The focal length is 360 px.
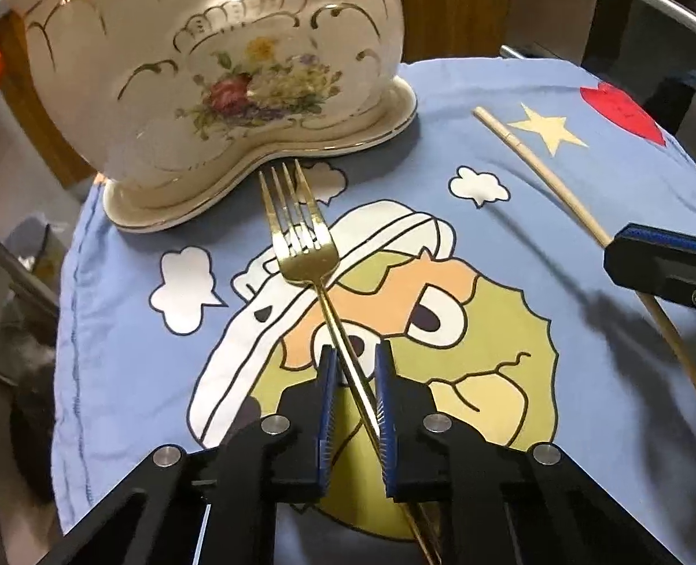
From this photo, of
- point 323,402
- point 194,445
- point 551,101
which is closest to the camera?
point 323,402

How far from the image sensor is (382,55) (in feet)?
0.43

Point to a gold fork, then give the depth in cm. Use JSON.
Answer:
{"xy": [303, 240], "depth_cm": 15.8}

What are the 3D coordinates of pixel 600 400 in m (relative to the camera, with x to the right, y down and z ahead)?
(0.098, 0.047, 0.108)

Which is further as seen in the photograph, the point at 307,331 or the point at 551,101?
the point at 551,101

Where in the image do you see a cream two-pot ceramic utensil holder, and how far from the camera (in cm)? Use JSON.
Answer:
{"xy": [219, 78], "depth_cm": 11.6}

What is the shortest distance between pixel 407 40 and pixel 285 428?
1.12 meters

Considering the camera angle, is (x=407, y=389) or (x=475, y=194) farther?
(x=475, y=194)

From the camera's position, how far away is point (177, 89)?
0.351 feet

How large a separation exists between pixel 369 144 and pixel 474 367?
11.3 cm

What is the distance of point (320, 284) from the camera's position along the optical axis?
0.15m

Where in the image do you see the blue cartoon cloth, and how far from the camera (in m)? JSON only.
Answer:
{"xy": [560, 246], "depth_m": 0.147}

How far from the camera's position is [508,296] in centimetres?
13.8

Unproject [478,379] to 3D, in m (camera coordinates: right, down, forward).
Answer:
(0.048, 0.036, 0.121)

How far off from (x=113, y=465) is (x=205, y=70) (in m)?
0.16

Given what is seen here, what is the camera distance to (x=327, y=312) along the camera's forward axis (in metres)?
0.14

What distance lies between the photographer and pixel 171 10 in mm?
85

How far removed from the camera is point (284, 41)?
11.2cm

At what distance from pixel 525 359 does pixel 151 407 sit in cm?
15.0

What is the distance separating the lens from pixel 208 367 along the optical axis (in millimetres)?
133
